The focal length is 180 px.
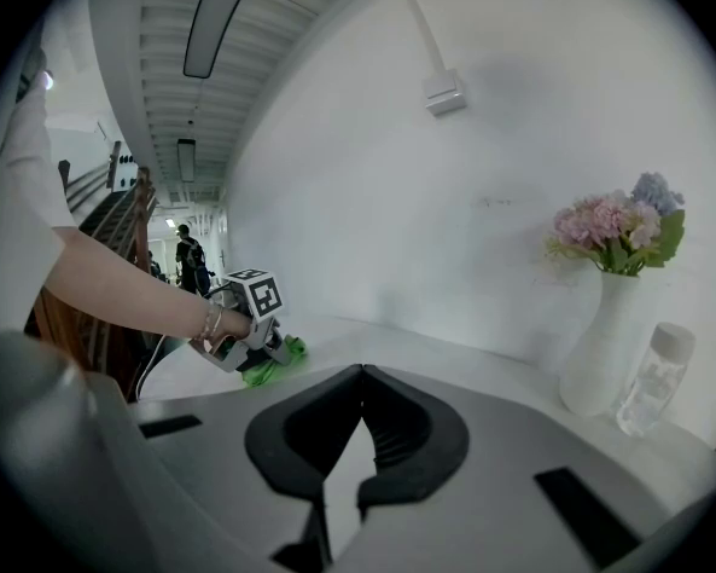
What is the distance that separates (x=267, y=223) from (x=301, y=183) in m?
0.489

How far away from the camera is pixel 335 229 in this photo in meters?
0.618

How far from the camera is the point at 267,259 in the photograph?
116.8 centimetres

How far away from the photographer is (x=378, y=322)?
55.1 centimetres

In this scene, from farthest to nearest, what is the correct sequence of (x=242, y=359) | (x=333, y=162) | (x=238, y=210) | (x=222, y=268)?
(x=222, y=268) → (x=238, y=210) → (x=333, y=162) → (x=242, y=359)

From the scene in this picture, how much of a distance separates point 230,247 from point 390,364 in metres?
2.823

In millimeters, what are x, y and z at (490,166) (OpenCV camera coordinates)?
(259, -233, 263)

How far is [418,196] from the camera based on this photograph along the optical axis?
38.7 cm

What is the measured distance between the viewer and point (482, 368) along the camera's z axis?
294mm

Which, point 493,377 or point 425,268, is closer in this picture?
point 493,377

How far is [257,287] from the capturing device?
0.258m

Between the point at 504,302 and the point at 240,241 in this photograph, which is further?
the point at 240,241

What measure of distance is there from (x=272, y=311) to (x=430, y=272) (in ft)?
1.119

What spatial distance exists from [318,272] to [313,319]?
210 millimetres

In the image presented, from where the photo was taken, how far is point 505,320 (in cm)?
30.5

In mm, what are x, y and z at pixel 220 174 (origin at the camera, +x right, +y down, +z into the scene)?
(-2426, -1910, 2430)

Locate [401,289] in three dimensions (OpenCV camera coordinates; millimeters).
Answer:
(115, 8, 473)

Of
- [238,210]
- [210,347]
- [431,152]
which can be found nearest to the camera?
[210,347]

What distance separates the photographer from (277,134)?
84.9cm

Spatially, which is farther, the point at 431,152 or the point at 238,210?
the point at 238,210

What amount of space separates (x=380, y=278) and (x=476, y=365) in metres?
0.323

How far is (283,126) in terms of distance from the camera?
2.581 ft

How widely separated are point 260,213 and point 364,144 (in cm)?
102.0
